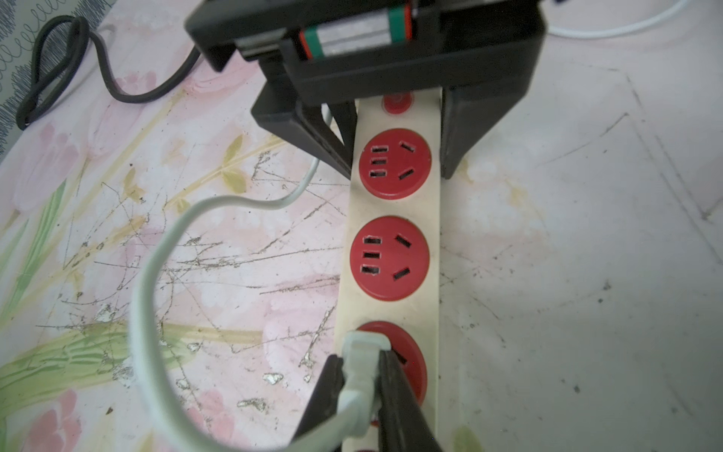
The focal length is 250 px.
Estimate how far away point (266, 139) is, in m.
0.209
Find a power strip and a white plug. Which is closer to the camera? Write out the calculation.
Power strip: at (388, 250), depth ≈ 12.0 cm
White plug: at (362, 347), depth ≈ 9.4 cm
Depths: 9.4 < 12.0
Closer to the camera: white plug
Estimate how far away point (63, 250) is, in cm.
24.3
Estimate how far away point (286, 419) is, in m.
0.144
